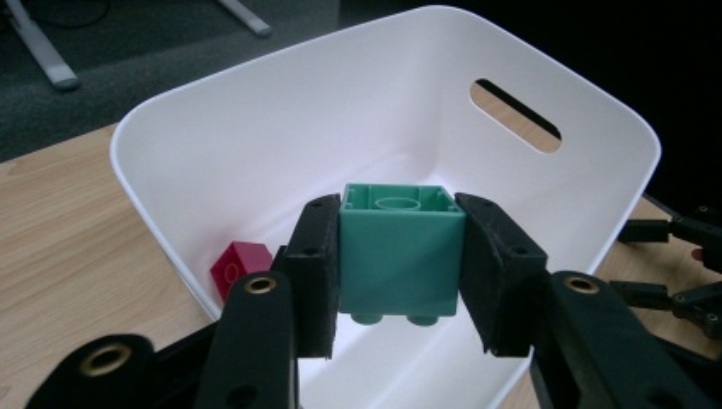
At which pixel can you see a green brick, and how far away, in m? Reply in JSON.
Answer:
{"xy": [401, 256], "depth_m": 0.095}

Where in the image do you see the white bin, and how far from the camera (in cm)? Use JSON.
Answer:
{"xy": [281, 109], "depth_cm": 22.6}

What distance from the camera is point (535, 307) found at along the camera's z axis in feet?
0.24

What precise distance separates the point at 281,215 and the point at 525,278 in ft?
0.80

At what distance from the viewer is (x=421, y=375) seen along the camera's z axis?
24.9 cm

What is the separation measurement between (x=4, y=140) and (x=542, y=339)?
145.2 cm

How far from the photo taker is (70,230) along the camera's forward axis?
27.2 cm

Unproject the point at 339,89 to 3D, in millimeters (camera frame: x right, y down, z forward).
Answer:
(-15, -80, 254)

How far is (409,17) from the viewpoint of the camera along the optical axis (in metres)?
0.26

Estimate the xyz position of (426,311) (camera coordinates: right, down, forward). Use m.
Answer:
(0.017, 0.028, 0.098)

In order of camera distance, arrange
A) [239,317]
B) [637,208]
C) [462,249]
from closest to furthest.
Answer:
1. [239,317]
2. [462,249]
3. [637,208]

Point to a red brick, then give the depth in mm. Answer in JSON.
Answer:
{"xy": [239, 264], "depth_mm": 243}

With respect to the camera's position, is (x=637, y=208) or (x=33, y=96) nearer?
(x=637, y=208)

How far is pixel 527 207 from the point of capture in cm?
30.9

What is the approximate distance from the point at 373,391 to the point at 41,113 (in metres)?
1.39

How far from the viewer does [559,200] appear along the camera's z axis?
11.10 inches

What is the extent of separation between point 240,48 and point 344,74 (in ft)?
4.74

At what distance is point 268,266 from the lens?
25.6 cm

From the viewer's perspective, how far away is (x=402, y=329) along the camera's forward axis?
0.27 m

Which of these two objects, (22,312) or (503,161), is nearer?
(22,312)
